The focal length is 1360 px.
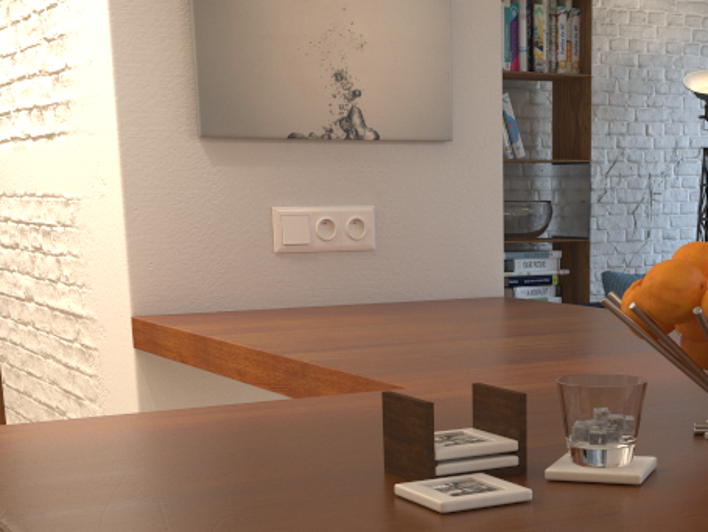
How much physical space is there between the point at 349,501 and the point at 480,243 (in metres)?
2.39

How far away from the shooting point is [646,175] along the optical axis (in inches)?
312

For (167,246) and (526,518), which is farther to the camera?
(167,246)

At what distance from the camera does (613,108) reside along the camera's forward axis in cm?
779

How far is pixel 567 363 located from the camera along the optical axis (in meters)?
2.22

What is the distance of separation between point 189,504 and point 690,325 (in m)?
0.59

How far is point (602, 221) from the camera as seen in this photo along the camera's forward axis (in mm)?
7799

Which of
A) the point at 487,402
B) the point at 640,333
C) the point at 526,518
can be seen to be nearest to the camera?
the point at 526,518

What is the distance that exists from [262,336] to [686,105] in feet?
19.0

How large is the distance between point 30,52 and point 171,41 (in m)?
0.73

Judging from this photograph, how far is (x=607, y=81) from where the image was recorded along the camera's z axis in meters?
7.77

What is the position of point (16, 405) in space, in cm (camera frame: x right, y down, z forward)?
(-105, 45, 442)

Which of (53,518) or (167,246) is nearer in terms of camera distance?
(53,518)

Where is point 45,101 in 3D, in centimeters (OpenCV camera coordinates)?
(-77, -40, 373)

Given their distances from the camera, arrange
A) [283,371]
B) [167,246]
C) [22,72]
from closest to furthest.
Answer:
1. [283,371]
2. [167,246]
3. [22,72]

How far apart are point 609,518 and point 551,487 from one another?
0.45ft

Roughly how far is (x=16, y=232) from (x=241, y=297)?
112 cm

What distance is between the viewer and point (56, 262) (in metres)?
3.78

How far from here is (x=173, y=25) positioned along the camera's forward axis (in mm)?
3245

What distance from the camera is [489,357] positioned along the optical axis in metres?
2.33

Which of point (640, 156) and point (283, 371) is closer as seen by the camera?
point (283, 371)

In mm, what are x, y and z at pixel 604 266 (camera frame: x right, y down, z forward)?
(1430, -6, 7819)

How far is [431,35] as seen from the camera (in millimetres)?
3494
